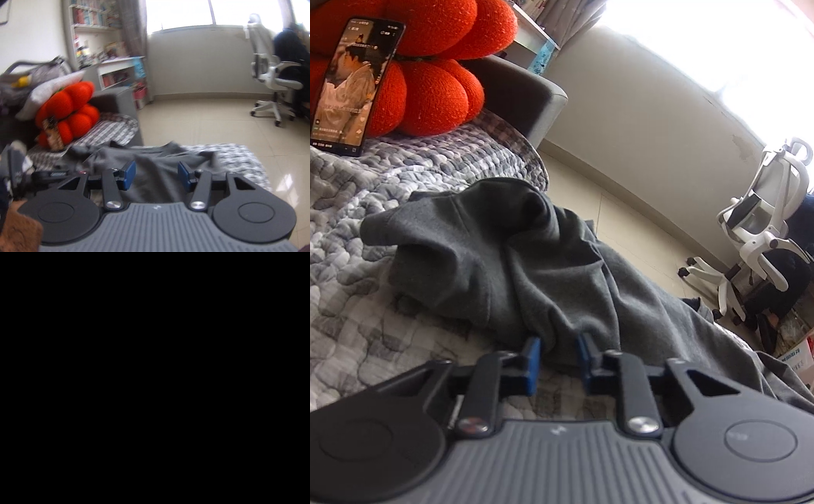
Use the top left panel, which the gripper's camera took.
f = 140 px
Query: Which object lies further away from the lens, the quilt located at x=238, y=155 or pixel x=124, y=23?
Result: pixel x=124, y=23
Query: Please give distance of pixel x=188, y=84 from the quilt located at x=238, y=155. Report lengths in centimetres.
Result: around 183.7cm
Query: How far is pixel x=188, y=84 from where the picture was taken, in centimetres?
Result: around 199.9cm
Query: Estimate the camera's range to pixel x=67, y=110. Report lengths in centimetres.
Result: around 54.5cm
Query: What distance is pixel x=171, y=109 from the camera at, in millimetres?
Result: around 1813mm
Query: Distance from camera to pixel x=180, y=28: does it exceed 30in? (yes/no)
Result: yes
